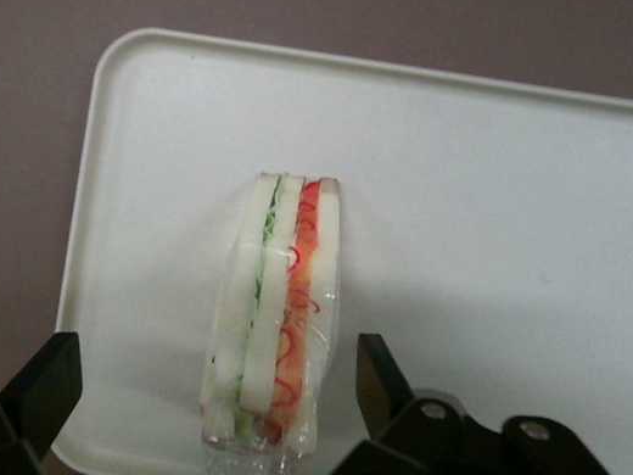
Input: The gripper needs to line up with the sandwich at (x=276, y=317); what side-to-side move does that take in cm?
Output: Right by 2.1 cm.
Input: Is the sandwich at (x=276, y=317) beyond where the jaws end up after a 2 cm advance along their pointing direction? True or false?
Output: True.
